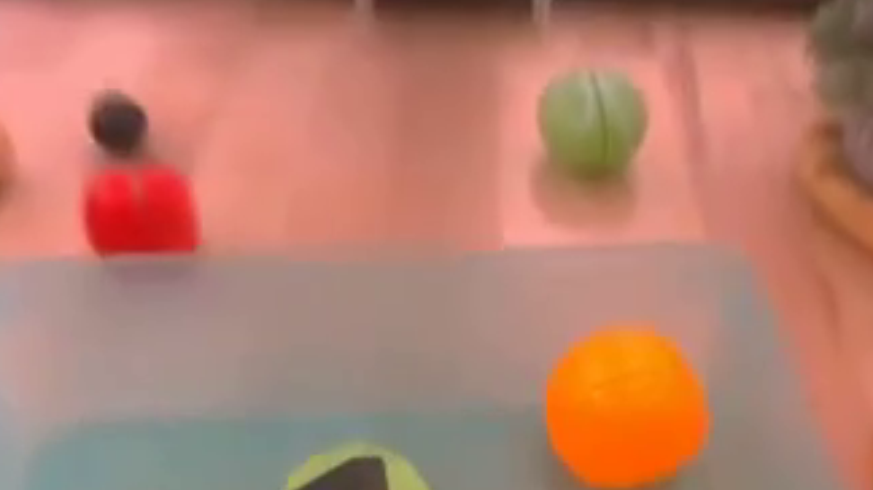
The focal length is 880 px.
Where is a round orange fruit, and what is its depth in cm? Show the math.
Position in the image: (629, 407)
Opposite edges: (545, 409), (707, 409)
Size in the image = 707 - 545 = 162 px
True size: about 5.2 cm
Distance from the camera = focal length * true size / size in the image = 880 * 5.2 / 162 = 28.2 cm
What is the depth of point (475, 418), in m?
0.32
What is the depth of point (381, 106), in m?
0.45
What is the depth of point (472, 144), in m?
0.43
